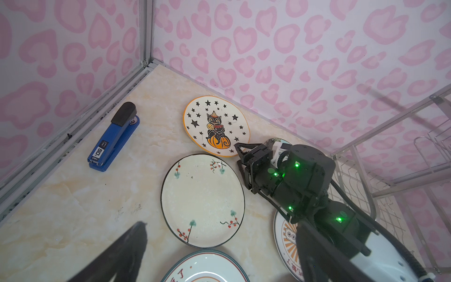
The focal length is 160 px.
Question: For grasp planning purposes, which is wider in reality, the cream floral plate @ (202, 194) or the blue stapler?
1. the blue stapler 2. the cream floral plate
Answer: 2

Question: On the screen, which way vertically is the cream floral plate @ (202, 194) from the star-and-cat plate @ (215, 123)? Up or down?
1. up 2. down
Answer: 2

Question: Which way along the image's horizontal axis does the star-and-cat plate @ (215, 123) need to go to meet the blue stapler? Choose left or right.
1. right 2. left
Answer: 2

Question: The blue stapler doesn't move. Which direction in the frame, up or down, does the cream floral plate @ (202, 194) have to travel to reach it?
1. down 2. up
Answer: 2

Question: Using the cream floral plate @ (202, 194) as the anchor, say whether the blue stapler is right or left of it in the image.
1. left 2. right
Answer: 1

